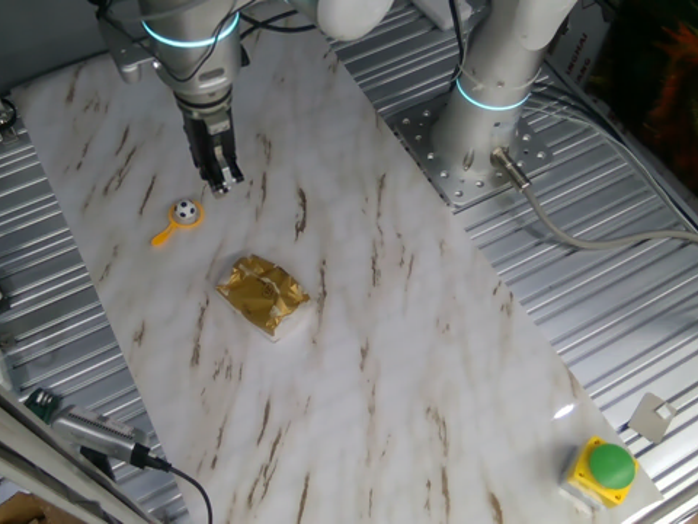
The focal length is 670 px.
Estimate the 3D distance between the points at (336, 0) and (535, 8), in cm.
39.5
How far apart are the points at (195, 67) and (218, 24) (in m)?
0.06
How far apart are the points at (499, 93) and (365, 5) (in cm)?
48.4
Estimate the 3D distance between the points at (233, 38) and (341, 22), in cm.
14.3
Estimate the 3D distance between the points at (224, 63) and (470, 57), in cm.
47.2
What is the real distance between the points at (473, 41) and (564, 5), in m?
0.15
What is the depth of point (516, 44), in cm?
96.4
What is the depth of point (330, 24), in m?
0.64
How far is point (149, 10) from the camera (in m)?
0.66
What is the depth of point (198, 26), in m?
0.66
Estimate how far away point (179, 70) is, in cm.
71.3
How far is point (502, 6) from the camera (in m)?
0.93
